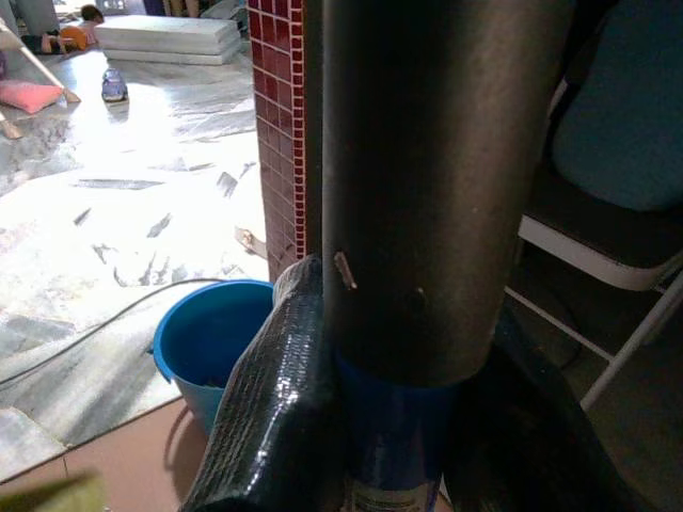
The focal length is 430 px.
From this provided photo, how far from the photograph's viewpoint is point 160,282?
4.192 feet

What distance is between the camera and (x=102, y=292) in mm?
1235

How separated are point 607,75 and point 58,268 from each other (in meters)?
1.518

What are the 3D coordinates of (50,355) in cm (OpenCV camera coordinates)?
(-71.0, 25.7, 106.0)

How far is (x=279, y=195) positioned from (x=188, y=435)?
1.799 ft

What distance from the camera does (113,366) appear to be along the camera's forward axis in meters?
1.041

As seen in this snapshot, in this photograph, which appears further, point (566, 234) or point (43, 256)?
point (43, 256)

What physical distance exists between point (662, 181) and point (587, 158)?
144 mm

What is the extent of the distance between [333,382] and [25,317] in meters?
1.386

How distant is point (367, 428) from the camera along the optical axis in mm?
62

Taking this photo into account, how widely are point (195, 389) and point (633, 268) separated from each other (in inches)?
29.92

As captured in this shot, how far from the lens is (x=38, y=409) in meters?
0.952

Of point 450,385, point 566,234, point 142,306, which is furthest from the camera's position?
point 142,306

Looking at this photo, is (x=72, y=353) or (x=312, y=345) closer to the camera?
(x=312, y=345)

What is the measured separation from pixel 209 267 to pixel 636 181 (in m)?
1.114

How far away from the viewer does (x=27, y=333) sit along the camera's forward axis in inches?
43.75

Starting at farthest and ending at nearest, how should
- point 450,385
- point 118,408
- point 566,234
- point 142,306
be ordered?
point 142,306 → point 118,408 → point 566,234 → point 450,385

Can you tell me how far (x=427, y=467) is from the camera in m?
0.067

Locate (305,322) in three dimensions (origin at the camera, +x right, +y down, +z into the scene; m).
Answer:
(-0.005, 0.011, 0.067)

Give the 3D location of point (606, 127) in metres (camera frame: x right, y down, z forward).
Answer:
(0.544, -0.252, 0.889)

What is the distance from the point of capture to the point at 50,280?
127.2cm

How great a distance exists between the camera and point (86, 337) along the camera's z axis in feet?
3.636

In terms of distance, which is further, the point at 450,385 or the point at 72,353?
the point at 72,353
